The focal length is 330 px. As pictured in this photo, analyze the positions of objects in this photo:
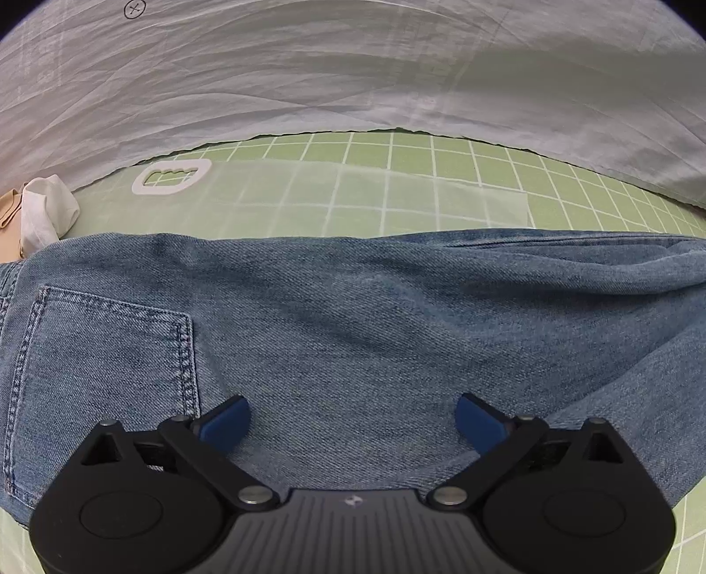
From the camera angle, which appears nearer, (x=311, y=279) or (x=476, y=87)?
(x=311, y=279)

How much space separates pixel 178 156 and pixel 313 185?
7.17 inches

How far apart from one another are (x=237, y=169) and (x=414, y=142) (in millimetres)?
164

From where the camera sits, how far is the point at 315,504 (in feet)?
0.19

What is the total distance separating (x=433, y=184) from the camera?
0.779 feet

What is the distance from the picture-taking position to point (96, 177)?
294mm

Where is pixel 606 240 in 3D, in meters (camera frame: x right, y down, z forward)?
(0.194, -0.062, 0.192)

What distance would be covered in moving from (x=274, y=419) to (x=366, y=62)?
31.8 centimetres

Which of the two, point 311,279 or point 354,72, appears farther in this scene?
point 354,72

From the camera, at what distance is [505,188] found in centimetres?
23.6

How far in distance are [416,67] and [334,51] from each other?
0.08 meters

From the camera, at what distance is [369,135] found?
279 millimetres

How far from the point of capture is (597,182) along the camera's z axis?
0.25 metres

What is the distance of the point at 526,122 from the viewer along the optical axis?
263 millimetres

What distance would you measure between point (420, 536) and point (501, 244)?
0.614ft

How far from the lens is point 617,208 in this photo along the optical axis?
23.0 cm

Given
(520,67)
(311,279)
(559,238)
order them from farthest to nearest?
(520,67) → (559,238) → (311,279)

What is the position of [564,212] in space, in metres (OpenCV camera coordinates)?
(0.177, -0.091, 0.224)

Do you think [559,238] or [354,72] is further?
[354,72]

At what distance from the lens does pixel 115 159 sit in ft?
0.97

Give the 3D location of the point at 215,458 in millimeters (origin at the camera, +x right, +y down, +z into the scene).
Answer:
(-34, 34, 73)

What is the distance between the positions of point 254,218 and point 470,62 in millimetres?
253

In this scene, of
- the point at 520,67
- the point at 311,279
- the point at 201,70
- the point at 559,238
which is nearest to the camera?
the point at 311,279
